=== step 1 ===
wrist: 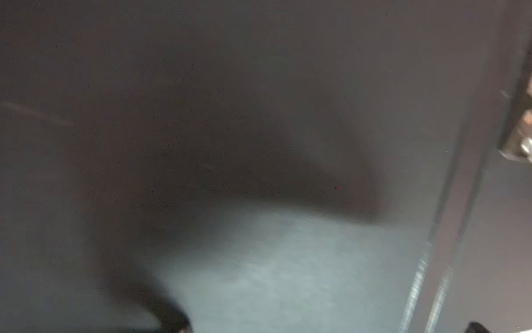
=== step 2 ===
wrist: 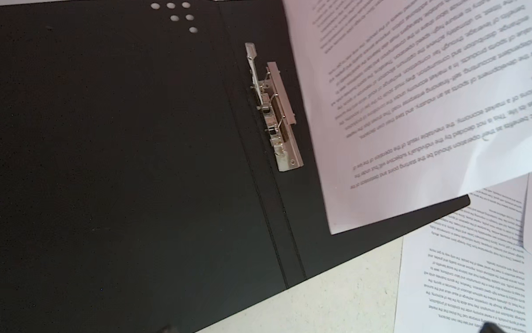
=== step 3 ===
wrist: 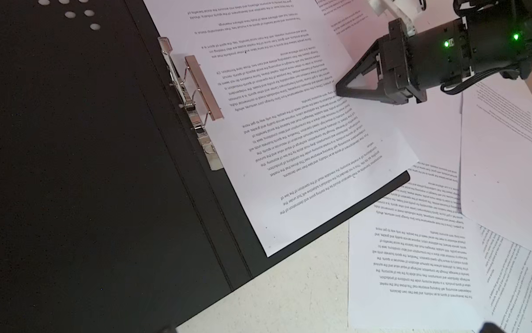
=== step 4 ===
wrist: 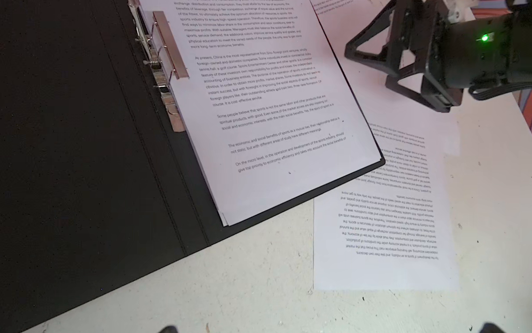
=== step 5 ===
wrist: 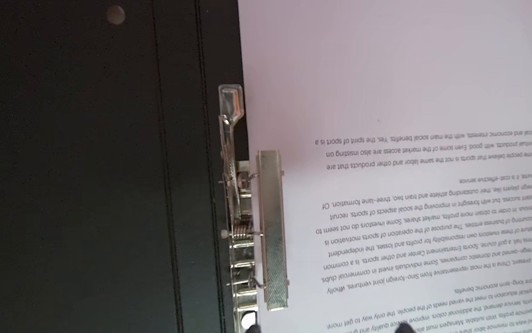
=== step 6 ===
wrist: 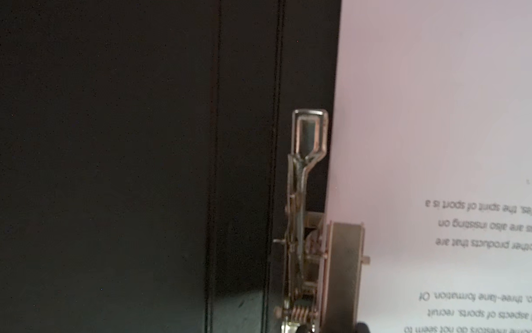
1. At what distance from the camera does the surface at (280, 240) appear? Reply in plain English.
The picture puts the surface at (280, 240) at a depth of 4.1 inches.
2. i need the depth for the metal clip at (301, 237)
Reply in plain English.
Looking through the camera, the metal clip at (301, 237) is about 3.9 inches away.
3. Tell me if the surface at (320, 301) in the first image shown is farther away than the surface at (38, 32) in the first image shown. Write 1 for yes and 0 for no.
1
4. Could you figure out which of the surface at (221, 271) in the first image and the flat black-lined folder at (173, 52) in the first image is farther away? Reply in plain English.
In terms of distance to the camera, between the surface at (221, 271) in the first image and the flat black-lined folder at (173, 52) in the first image the larger belongs to the surface at (221, 271) in the first image.
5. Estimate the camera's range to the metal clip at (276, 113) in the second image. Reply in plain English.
In camera coordinates, the metal clip at (276, 113) in the second image has a depth of 12.8 inches.
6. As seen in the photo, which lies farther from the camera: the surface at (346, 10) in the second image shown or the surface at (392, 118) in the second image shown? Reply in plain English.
Between the surface at (392, 118) in the second image shown and the surface at (346, 10) in the second image shown, the one that lies farther from the camera is the surface at (346, 10) in the second image shown.
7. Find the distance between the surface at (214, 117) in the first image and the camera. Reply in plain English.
The picture puts the surface at (214, 117) in the first image at a depth of 3.4 inches.
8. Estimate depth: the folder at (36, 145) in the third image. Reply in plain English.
The distance between the lens and the folder at (36, 145) in the third image is 11.0 inches.
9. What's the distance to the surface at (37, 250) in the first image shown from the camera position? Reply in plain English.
Along the camera's viewing axis, the surface at (37, 250) in the first image shown is 3.5 inches out.
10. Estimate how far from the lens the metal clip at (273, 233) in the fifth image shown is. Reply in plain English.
The camera sees the metal clip at (273, 233) in the fifth image shown at a depth of 5.6 inches.
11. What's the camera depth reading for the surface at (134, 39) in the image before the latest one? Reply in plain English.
From where the picture was taken, the surface at (134, 39) in the image before the latest one is about 6.1 inches away.
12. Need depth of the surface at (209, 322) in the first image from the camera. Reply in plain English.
The surface at (209, 322) in the first image appears at a camera distance of 4.2 inches.
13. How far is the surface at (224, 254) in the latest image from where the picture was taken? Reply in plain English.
Measured from the camera, the surface at (224, 254) in the latest image is 4.2 inches away.
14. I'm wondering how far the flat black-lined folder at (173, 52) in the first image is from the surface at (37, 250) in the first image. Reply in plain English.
A straight line from the surface at (37, 250) in the first image to the flat black-lined folder at (173, 52) in the first image would be 2.3 inches long.
